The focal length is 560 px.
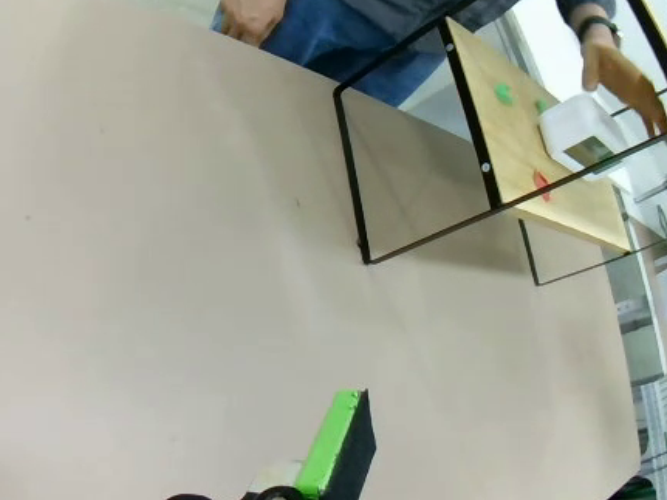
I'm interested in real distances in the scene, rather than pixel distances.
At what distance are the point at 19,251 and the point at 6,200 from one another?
3.8 centimetres

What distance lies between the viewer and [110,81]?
0.439 m

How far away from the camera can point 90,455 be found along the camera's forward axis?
0.318 m

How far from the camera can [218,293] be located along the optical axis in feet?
1.495

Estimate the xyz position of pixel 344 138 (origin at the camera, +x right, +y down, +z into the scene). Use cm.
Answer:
(1.3, -13.0, 64.1)

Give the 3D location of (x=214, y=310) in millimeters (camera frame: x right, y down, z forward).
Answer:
(-97, 49, 448)

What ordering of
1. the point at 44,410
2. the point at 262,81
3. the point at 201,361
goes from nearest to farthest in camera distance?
the point at 44,410
the point at 201,361
the point at 262,81

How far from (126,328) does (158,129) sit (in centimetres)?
18.3

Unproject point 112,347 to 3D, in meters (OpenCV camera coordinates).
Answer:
(-0.153, 0.068, 0.363)

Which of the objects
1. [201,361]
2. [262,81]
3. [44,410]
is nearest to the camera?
[44,410]

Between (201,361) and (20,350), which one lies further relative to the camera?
(201,361)

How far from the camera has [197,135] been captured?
1.622ft

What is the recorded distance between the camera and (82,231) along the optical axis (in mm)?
379

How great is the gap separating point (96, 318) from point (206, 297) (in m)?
0.105

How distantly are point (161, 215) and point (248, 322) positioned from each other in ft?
0.380

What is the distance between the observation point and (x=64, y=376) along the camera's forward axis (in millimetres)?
324

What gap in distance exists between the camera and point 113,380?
1.162 ft

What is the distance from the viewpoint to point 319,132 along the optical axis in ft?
2.042

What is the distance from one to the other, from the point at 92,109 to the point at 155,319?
0.589 feet

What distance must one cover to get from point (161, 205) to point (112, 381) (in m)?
0.158

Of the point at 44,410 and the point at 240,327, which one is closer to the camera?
the point at 44,410

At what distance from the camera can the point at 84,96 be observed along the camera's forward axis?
413 millimetres

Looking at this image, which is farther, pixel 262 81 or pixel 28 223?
pixel 262 81
